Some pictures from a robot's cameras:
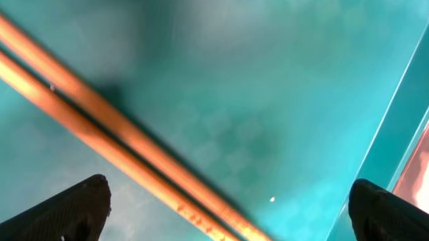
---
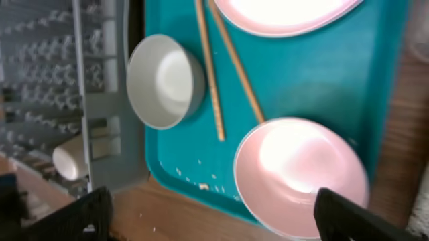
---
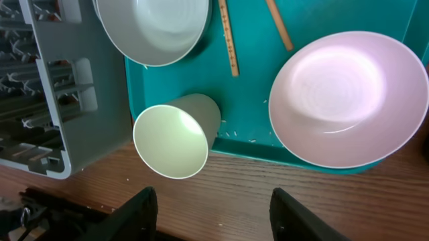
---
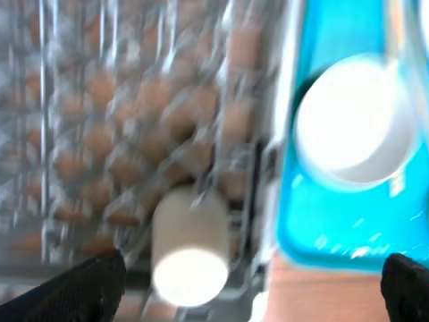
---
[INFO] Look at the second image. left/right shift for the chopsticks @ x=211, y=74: Left 0.3 centimetres.
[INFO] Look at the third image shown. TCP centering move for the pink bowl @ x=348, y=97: Right 13.3 centimetres, up 0.2 centimetres.
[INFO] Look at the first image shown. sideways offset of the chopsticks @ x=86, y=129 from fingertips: Left 6.5 centimetres.
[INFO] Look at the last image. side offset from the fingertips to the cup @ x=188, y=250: Left 4.8 centimetres.
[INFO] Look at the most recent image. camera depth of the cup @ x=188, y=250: 21.1 centimetres.
